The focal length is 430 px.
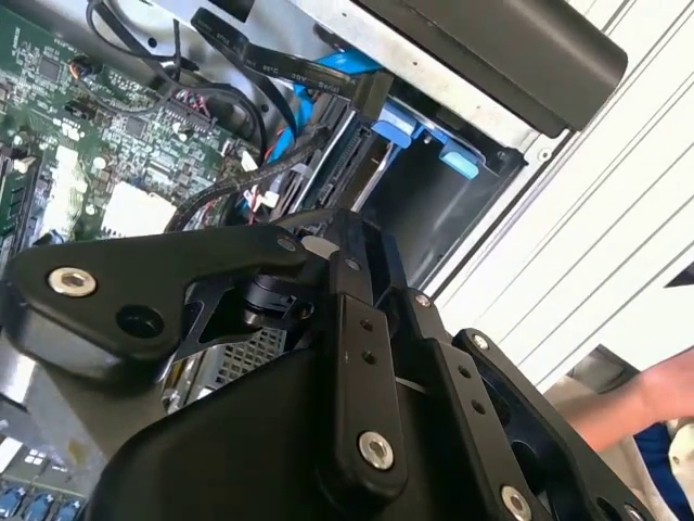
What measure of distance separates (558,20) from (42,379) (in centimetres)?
17.5

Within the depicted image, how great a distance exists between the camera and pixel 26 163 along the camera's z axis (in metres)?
0.295

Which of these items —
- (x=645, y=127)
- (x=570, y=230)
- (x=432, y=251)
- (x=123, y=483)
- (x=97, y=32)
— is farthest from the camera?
(x=570, y=230)

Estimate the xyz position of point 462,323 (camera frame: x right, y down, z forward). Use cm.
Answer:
(11.3, 6.3, 41.5)

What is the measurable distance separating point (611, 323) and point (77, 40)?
50.8cm

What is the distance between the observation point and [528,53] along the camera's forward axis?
0.480 ft

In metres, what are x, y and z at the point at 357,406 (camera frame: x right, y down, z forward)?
(0.002, 0.025, 0.071)

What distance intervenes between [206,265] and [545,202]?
1.084ft

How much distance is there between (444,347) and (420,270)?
11.9cm

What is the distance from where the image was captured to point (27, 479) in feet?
1.095

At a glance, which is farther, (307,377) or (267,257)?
(267,257)

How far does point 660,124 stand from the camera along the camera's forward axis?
0.320m

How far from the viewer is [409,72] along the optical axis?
0.148 meters

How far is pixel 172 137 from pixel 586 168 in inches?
12.45

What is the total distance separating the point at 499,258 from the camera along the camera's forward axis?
1.248 ft

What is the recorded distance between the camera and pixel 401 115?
0.170 meters

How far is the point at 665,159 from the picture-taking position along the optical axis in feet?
1.091

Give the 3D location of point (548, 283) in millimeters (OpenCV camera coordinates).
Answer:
(187, 23, 394)

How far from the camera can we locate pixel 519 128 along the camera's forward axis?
0.159m

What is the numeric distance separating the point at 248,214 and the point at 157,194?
9.1 centimetres

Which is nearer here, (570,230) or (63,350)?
(63,350)

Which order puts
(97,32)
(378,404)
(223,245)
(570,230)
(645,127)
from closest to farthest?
(378,404) < (223,245) < (97,32) < (645,127) < (570,230)

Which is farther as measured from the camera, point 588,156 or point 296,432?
point 588,156
